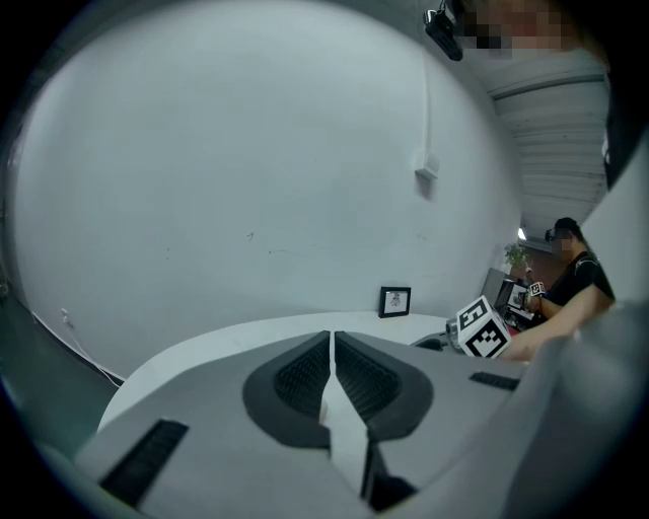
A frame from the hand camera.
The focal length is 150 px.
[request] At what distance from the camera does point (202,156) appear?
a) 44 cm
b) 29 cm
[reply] b
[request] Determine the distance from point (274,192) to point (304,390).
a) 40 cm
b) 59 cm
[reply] a
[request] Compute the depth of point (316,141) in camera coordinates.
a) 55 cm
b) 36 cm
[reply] b
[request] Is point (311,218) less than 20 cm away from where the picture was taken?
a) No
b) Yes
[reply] a
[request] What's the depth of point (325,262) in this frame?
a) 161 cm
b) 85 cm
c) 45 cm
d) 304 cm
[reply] c
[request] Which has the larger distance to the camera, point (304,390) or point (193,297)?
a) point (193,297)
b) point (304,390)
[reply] a
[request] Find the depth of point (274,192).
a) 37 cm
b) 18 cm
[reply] a
